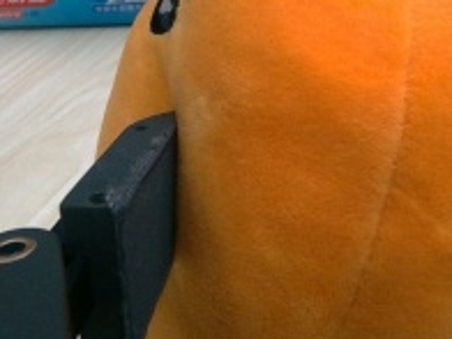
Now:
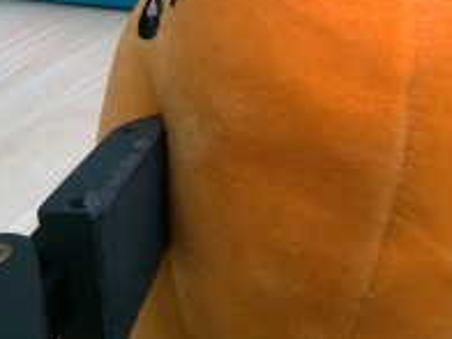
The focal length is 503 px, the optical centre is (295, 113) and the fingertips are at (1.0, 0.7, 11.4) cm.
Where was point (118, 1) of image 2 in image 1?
[86, 19]
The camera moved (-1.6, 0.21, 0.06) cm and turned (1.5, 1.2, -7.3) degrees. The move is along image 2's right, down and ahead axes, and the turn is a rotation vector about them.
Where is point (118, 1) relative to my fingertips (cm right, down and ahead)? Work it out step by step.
In image 1: (86, 19)
Lens distortion: small
Corrected for the turn = (86, 19) rotated by (-1.5, -1.2, 7.3) degrees = (88, 5)
Disparity in x = 88 - 118 = -30 px
Pixels from centre = 88 - 295 = -207 px
Depth = (focal length * move right - pixels from centre * move ahead) / disparity = (503 * (-1.6) - (-207) * 0.06) / (-30) = (-804.8 - (-12.42)) / (-30) = -792.38 / (-30) = 26.4 cm
Right of the camera = (x - centre x) * depth / focal length = (118 - 295) * 26.4 / 503 = -9.3 cm
Down from the camera = (y - centre y) * depth / focal length = (1 - 113) * 26.4 / 503 = -5.9 cm
From the fingertips = (right, down, depth) - fingertips = (-9.3, -5.9, 26.4) - (1.0, 0.7, 11.4) = (-10.3, -6.6, 15.0) cm
Would the fingertips close on that exact spot? no
